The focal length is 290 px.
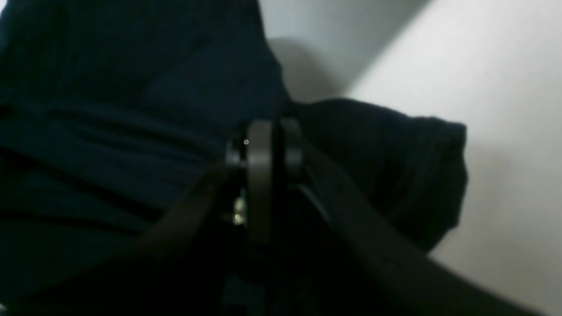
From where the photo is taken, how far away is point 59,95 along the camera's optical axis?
0.175 metres

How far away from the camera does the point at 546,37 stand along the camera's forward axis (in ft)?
0.464

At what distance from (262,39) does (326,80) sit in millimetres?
42

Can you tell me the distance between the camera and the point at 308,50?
0.535 ft

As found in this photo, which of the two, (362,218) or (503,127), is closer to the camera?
(362,218)

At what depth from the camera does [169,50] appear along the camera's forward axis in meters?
0.167

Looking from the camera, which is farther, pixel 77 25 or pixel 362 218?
pixel 77 25

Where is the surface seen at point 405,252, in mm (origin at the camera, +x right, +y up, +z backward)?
(26, -20, -61)

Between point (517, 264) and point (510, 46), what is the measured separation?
4.11 inches

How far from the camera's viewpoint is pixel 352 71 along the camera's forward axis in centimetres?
15.8

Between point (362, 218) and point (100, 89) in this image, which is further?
point (100, 89)

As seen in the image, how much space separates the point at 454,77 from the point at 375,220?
116mm

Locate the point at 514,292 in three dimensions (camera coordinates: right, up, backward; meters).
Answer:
(0.110, -0.064, -0.141)

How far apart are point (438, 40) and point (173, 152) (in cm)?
15.1

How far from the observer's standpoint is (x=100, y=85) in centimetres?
17.1

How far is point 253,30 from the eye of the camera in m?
0.162

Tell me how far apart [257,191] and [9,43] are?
21.0 centimetres

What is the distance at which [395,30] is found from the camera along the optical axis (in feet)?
0.508

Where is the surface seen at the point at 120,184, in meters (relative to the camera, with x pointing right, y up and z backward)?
(-0.092, -0.016, -0.164)

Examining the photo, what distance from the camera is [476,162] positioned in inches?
5.73

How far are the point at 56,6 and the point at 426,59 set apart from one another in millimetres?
224
